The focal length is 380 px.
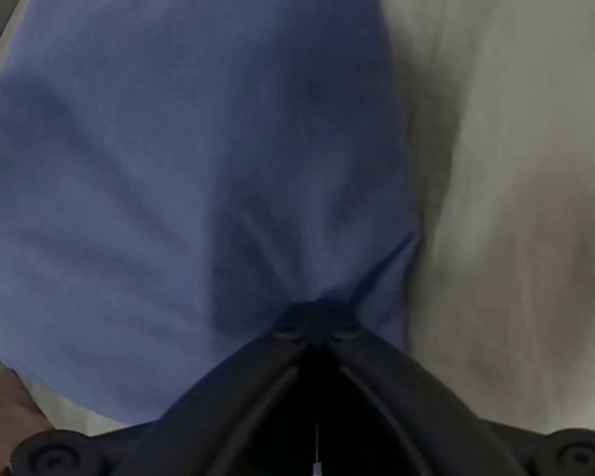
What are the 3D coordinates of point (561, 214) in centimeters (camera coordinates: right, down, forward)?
(7.2, -0.3, 8.8)

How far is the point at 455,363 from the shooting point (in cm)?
10.0

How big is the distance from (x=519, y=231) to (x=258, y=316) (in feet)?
0.252

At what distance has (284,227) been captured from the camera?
10.4cm

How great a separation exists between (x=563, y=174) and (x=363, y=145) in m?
0.059

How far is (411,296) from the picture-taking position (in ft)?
0.359

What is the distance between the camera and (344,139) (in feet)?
0.336

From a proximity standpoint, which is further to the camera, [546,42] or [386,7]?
[386,7]

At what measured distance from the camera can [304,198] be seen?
0.338 feet

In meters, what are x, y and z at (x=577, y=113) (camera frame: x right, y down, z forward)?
(0.082, -0.032, 0.086)

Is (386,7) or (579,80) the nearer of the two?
(579,80)

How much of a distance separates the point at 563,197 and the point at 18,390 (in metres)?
0.369

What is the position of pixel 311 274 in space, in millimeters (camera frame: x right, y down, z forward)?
(4, 10, 107)

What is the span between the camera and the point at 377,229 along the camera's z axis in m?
0.107

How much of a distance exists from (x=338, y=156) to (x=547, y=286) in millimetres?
69

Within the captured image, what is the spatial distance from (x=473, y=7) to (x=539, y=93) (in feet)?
0.132

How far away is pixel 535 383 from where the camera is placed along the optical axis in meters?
0.088

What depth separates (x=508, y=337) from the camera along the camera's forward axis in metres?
0.093

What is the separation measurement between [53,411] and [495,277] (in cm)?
28.2

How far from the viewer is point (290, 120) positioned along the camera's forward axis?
0.322ft

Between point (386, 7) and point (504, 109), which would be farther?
point (386, 7)
